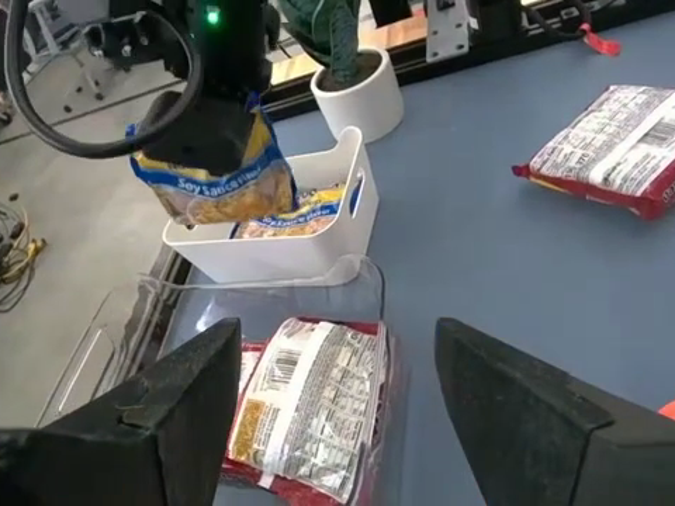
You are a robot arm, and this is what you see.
Estimate depth: the red-and-white packet near [301, 401].
(A) 81.6 cm
(B) 49.1 cm
(C) 29.5 cm
(D) 135.8 cm
C
Estimate depth: the point at [184, 277].
(A) 302.4 cm
(B) 93.0 cm
(C) 51.6 cm
(D) 167.7 cm
C
Estimate depth: the point at [660, 44].
(A) 100.2 cm
(B) 47.7 cm
B
Estimate depth: the point at [127, 118].
(A) 1258.7 cm
(B) 632.3 cm
(C) 317.6 cm
(D) 2505.6 cm
C
Estimate depth: the point at [395, 383].
(A) 33.1 cm
(B) 56.3 cm
(C) 19.5 cm
(D) 95.8 cm
A
Estimate depth: the point at [480, 395].
(A) 8.6 cm
(B) 37.0 cm
(C) 17.9 cm
A
What's the distance to the point at [592, 92] from the camera position?
(A) 13.5 cm
(B) 7.2 cm
(C) 47.1 cm
(D) 25.2 cm
C
